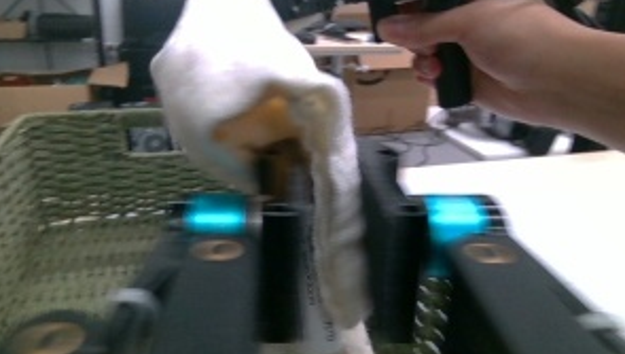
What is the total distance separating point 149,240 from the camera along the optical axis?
0.432m

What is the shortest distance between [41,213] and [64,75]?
253.1cm

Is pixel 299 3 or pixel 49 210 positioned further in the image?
pixel 49 210

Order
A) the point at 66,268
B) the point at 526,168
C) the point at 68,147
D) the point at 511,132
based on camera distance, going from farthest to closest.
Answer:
the point at 511,132 > the point at 526,168 > the point at 68,147 > the point at 66,268

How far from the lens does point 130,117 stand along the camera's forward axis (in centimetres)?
42.4

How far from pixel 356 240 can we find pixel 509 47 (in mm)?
208

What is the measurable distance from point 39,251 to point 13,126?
115mm

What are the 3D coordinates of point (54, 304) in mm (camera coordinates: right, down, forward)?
(-200, 99, 345)

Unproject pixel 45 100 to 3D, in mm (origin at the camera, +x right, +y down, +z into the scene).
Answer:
(-1405, -401, 2290)

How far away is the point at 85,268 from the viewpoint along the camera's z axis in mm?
386

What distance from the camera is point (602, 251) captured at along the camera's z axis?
1.594 ft

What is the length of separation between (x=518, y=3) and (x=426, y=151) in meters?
2.367

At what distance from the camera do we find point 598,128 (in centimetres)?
25.0

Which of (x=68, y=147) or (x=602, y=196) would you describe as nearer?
(x=68, y=147)

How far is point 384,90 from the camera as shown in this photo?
263.2 centimetres

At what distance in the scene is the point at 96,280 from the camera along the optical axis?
0.373 meters

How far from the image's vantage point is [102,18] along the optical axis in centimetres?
282.5

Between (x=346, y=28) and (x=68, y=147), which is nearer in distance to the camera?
(x=68, y=147)

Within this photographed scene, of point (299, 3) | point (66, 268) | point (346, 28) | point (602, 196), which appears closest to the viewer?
point (299, 3)

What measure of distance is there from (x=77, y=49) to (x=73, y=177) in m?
3.001

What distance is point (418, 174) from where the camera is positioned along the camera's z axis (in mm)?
639

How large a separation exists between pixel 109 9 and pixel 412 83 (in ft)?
6.444

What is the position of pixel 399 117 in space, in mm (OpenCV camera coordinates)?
(507, -354, 2742)
